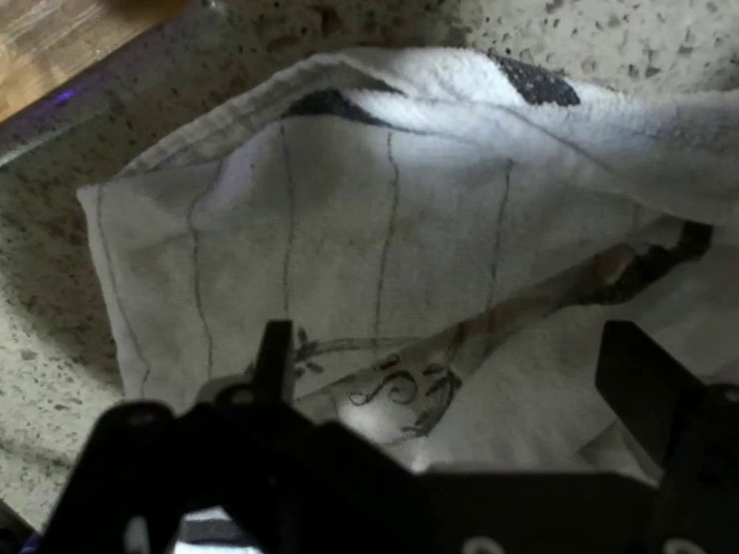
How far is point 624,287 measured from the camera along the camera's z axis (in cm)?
19.4

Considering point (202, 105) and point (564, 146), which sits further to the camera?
point (202, 105)

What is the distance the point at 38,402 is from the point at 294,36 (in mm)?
267

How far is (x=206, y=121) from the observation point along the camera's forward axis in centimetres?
20.0

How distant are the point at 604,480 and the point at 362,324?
0.12 meters

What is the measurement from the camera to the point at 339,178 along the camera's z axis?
0.18 metres

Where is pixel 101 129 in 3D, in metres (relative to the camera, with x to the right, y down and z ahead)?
(-0.103, -0.057, 0.212)

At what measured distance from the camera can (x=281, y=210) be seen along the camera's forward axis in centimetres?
19.4

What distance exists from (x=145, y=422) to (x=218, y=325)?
0.400 feet

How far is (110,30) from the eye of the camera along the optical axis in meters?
1.12

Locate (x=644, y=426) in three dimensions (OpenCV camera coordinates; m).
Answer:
(0.066, 0.036, 0.140)

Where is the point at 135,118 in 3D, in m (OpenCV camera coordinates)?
(-0.087, -0.059, 0.206)

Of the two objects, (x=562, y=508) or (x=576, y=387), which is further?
(x=576, y=387)

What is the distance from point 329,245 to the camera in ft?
0.65

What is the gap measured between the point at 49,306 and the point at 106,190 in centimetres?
11.3

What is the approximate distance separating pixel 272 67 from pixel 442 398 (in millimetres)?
144

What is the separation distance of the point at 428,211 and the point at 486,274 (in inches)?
1.11

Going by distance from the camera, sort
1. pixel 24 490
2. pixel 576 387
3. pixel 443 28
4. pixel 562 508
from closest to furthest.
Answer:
1. pixel 562 508
2. pixel 443 28
3. pixel 576 387
4. pixel 24 490

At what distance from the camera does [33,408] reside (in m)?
0.33

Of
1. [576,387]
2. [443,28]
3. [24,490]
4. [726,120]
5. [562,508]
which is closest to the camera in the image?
[562,508]

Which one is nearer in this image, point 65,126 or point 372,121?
point 372,121

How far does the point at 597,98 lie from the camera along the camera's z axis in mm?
163

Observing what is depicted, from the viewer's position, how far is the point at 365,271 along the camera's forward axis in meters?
0.20
